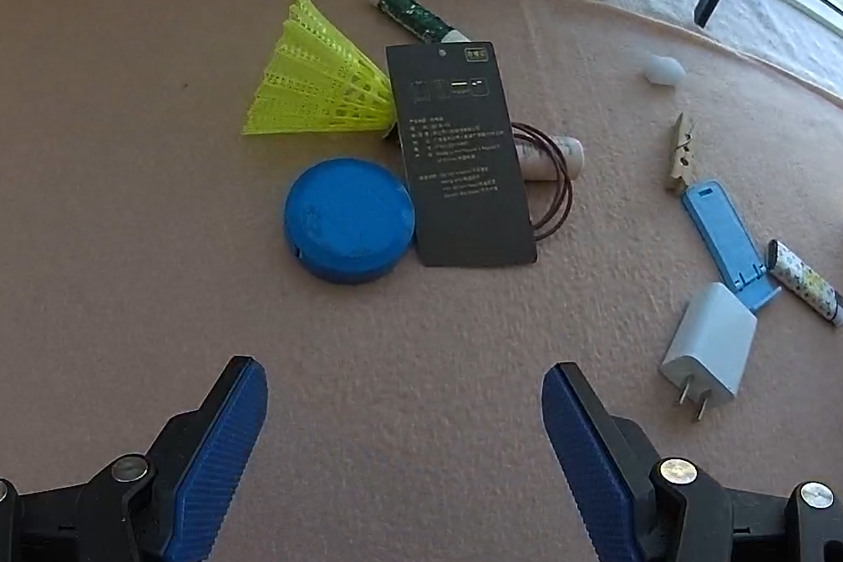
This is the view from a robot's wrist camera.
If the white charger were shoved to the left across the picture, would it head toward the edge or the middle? the middle
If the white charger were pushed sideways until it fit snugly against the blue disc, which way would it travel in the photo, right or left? left
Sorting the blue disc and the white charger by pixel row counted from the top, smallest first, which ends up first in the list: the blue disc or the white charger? the blue disc
